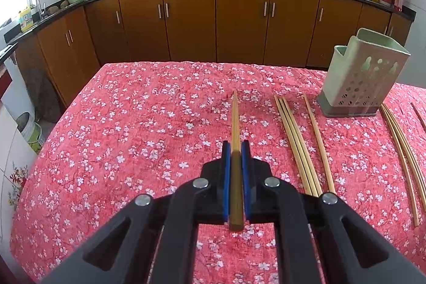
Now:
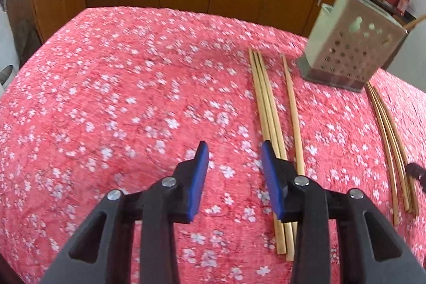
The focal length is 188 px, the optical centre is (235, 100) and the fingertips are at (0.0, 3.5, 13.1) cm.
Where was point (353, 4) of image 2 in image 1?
[362, 47]
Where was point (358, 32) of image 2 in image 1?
[369, 69]
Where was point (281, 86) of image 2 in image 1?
[308, 128]
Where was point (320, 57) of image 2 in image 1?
[338, 96]
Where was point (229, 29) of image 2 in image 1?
[252, 77]
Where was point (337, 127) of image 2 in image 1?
[359, 155]
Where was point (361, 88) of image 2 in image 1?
[376, 111]
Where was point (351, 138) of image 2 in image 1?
[371, 162]
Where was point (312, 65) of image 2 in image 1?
[332, 104]
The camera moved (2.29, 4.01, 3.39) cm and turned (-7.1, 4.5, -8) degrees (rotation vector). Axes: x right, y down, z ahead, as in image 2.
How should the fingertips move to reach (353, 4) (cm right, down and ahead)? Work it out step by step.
Same point in image 1: (362, 47)
Lens distortion: too large to triangulate
Depth by eye ≈ 15.9 cm
Right of the camera ≈ 13.2 cm
Down from the camera ≈ -10.8 cm
Offset = (right, down, depth) - fingertips = (13.2, -10.8, 15.9) - (0.0, 3.5, 13.1) = (13.2, -14.3, 2.8) cm
If I closed now, would that point be between the fingertips? no
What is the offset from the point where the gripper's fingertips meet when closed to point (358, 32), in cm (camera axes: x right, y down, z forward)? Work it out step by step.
Same point in image 1: (369, 69)
Lens distortion: too large to triangulate
Depth by eye ≈ 18.8 cm
Right of the camera ≈ 15.5 cm
Down from the camera ≈ -8.6 cm
Offset = (right, down, depth) - fingertips = (15.5, -8.6, 18.8) - (0.0, 3.5, 13.1) = (15.5, -12.1, 5.7) cm
If I closed now, would that point be between the fingertips? no
